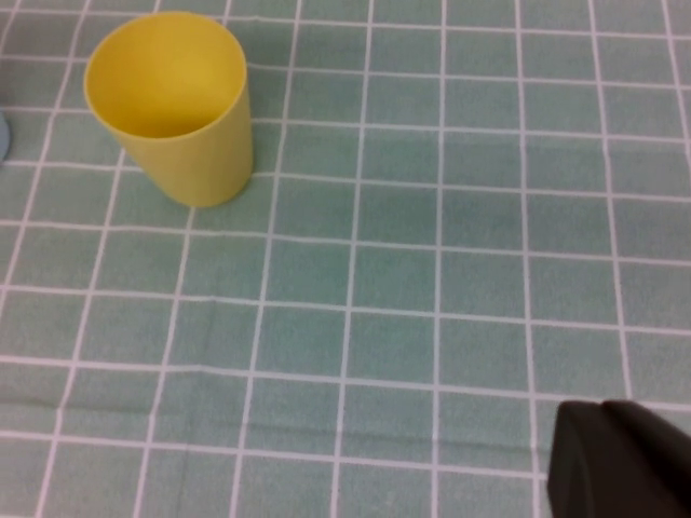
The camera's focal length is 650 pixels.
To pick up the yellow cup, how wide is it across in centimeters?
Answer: Approximately 10 cm.
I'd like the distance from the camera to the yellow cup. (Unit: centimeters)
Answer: Maybe 38 cm.
